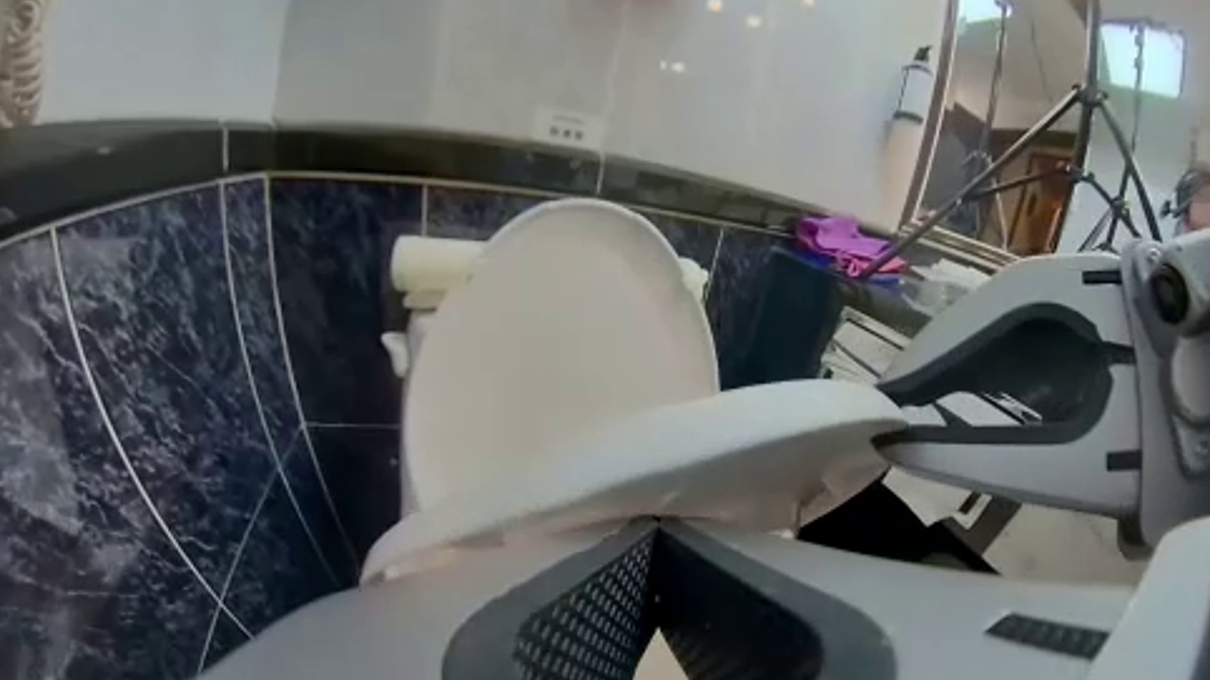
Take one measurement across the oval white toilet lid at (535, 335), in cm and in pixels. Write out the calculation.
Actual span ≈ 30.2 cm
Edges: (408, 387), (681, 278)
Span in the image = √((681 − 408)² + (387 − 278)²) = 294 px
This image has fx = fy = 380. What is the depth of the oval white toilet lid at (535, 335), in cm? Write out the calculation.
Depth = focal length × actual span / span in the image = 380 × 30.2 / 294 = 39.0 cm
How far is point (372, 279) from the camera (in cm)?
47.1
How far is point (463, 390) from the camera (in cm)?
35.2
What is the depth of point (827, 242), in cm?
63.3
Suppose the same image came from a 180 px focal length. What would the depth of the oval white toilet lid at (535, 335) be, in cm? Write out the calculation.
Depth = focal length × actual span / span in the image = 180 × 30.2 / 294 = 18.5 cm
